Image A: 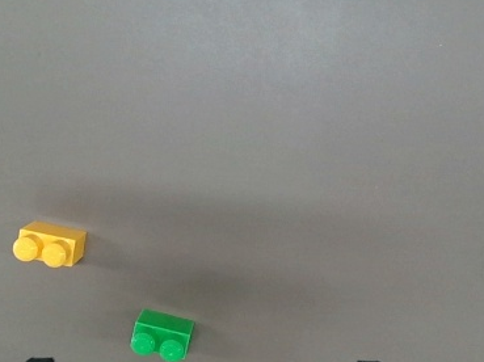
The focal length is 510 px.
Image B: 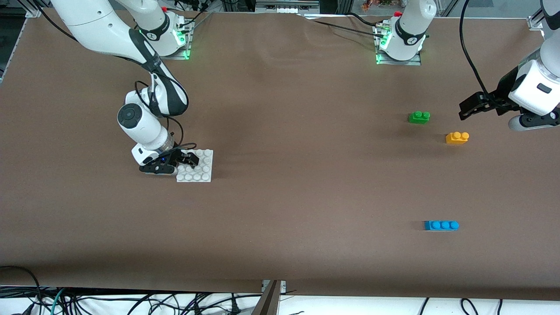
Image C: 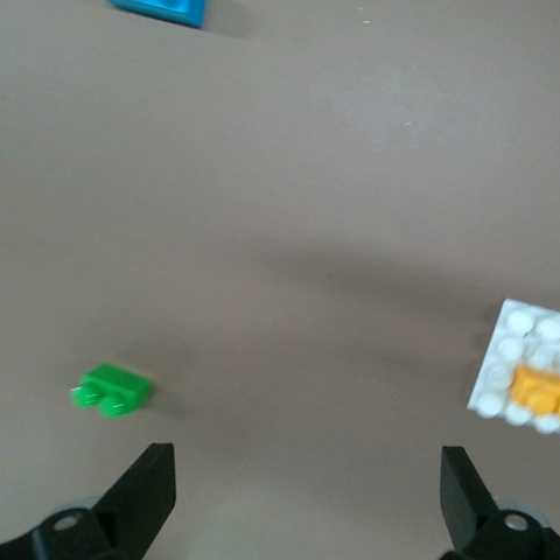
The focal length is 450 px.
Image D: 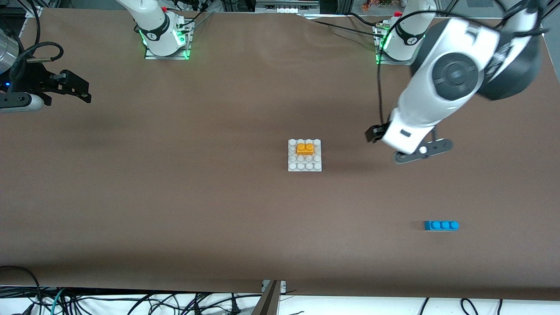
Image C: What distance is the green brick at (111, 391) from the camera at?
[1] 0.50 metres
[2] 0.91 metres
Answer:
1
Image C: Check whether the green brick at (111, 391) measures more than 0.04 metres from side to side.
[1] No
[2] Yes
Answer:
2
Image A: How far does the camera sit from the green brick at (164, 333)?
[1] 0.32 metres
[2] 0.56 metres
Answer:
2
